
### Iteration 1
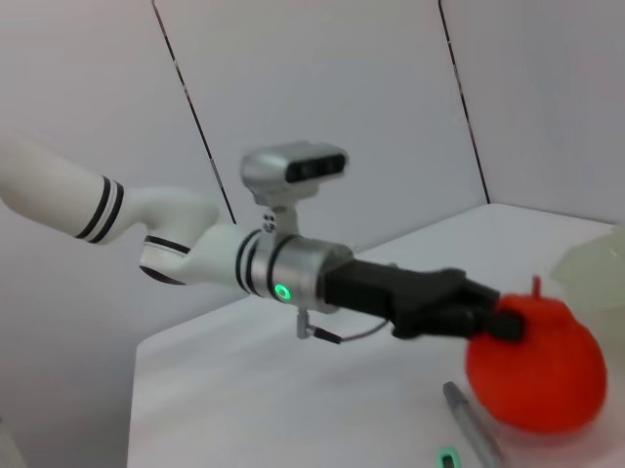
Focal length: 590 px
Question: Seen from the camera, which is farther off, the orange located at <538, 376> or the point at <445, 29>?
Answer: point at <445, 29>

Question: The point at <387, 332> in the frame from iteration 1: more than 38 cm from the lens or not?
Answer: yep


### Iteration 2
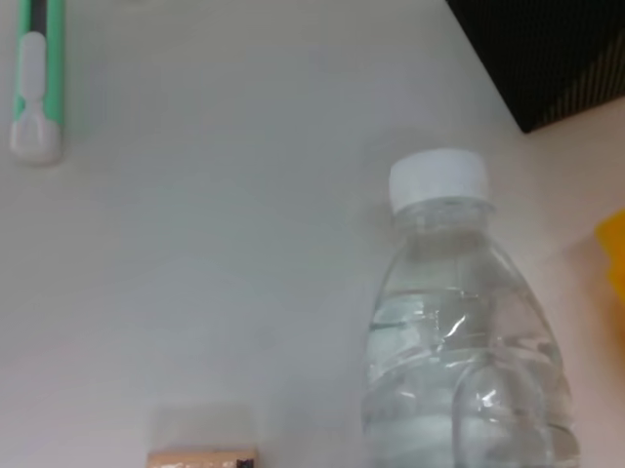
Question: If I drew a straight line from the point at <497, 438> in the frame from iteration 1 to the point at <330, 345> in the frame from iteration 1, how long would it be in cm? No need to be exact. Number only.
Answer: 25

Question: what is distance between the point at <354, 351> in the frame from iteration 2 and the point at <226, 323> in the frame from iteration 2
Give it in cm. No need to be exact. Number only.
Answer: 5


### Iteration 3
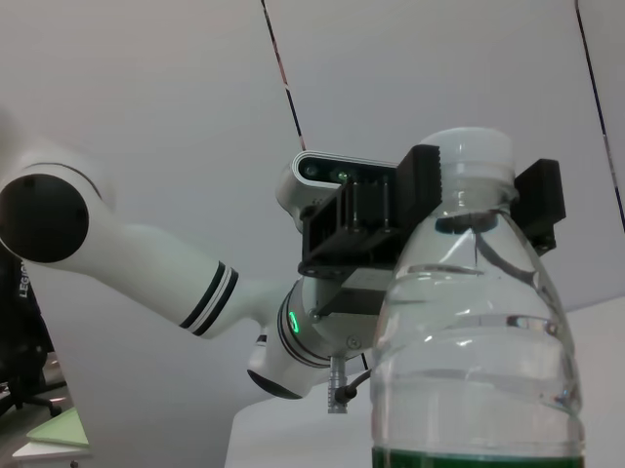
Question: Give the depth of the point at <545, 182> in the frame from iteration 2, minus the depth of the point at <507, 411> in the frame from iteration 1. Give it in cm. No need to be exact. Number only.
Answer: -16


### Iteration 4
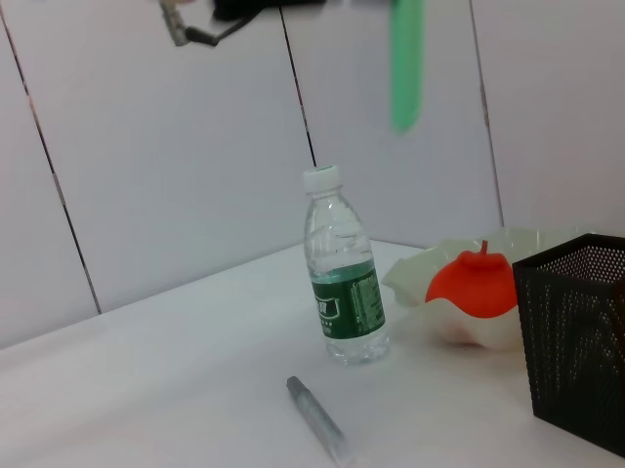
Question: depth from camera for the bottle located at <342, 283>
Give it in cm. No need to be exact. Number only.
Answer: 51

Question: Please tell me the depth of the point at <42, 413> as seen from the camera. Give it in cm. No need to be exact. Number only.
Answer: 58


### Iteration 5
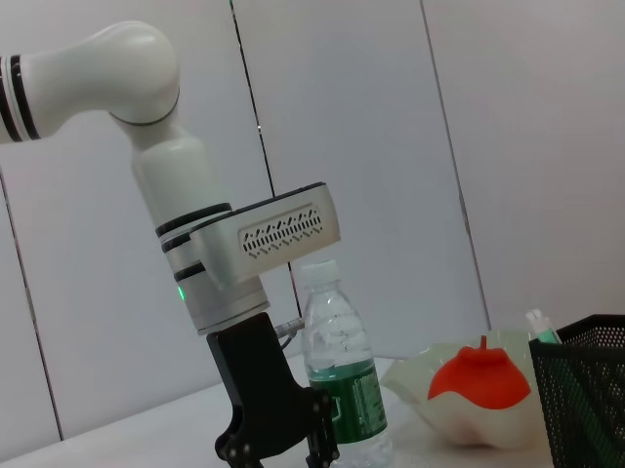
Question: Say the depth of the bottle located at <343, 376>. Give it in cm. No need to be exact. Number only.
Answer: 49

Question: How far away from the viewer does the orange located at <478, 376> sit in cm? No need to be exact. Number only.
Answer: 50

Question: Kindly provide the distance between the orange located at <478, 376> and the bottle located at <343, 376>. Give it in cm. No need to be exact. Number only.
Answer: 12

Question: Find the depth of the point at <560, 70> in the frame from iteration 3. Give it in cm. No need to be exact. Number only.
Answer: 79

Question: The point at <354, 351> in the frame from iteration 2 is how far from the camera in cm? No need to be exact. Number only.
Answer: 20

